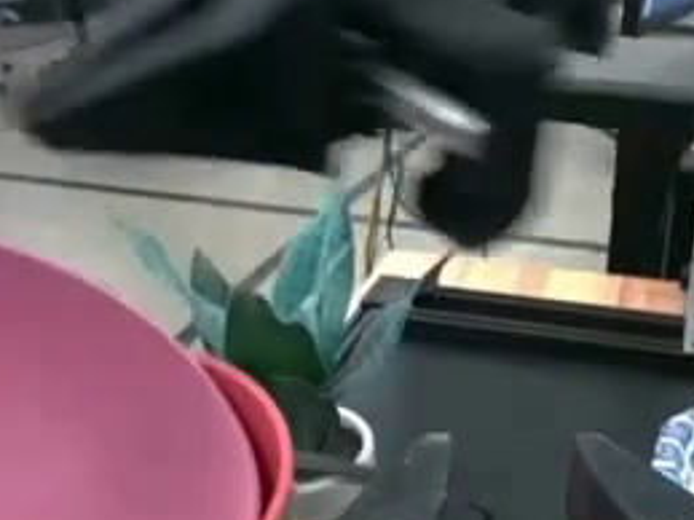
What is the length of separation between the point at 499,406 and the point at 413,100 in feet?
1.612

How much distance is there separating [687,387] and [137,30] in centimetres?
58.4

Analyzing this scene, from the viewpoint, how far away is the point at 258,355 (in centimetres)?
43.3

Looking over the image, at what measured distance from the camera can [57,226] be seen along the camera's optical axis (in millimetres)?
3447

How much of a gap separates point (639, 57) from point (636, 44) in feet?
0.270

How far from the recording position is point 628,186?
1.104 metres

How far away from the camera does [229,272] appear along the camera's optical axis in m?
3.018

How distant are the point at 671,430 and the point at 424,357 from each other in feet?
0.791

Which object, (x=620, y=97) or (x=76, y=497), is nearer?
(x=76, y=497)

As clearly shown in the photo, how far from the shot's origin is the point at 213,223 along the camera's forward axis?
3405 mm

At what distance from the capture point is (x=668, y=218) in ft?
3.580

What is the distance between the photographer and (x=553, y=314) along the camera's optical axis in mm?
802

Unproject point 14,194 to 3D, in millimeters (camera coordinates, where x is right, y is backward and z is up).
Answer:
(-1361, -3768, 264)

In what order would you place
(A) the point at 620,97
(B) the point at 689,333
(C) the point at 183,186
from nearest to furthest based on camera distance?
(B) the point at 689,333, (A) the point at 620,97, (C) the point at 183,186

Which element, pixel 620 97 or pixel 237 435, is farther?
pixel 620 97

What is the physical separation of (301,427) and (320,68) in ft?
0.869

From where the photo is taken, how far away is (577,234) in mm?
3181

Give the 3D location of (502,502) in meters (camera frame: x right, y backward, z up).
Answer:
(0.107, -0.580, -0.167)

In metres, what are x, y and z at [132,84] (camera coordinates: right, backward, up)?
(-0.053, -0.228, 0.044)

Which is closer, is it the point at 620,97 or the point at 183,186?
the point at 620,97

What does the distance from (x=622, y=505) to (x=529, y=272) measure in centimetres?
84.6

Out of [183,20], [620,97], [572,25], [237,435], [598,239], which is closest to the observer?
[183,20]

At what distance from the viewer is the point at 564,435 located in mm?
641
